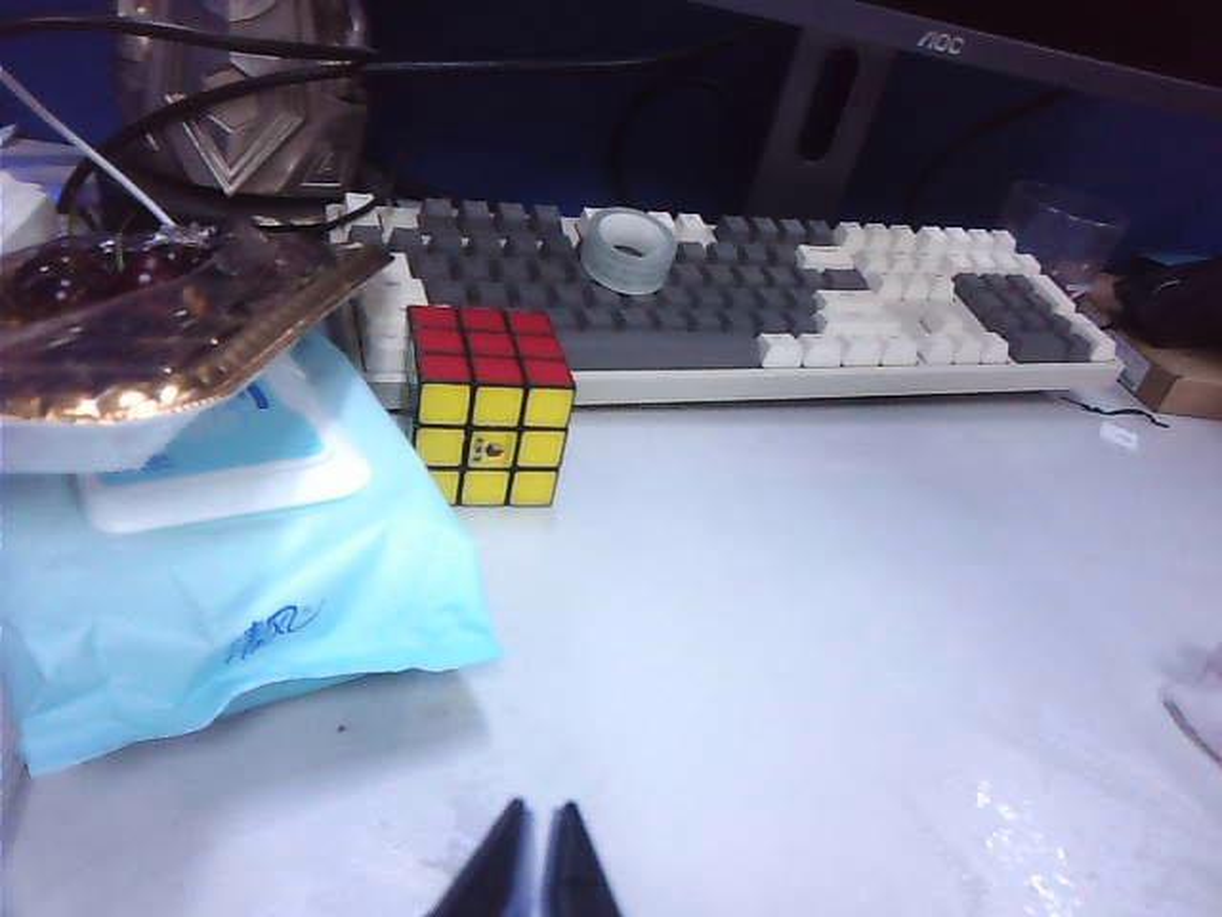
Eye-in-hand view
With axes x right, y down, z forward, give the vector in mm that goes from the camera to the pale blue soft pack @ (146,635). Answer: (-117, 42, 212)
